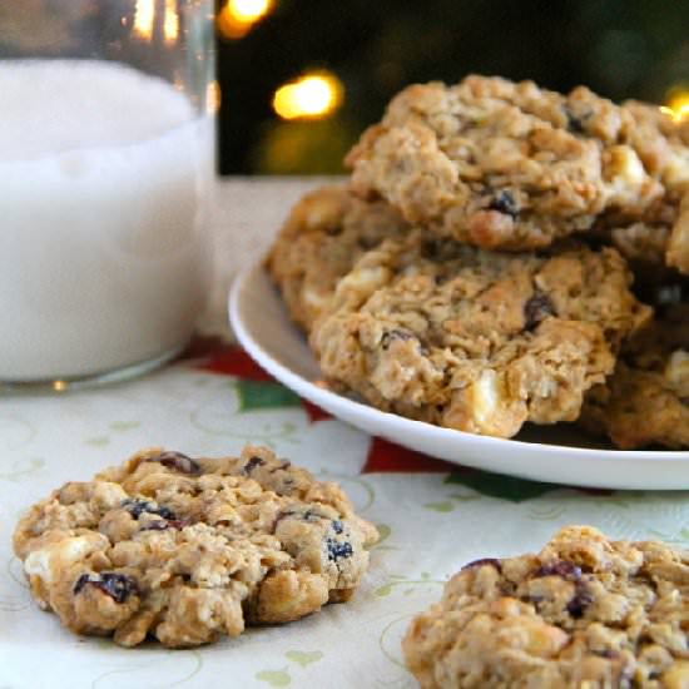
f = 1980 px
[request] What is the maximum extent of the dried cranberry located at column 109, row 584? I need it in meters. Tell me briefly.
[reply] Roughly 0.013m at its longest.
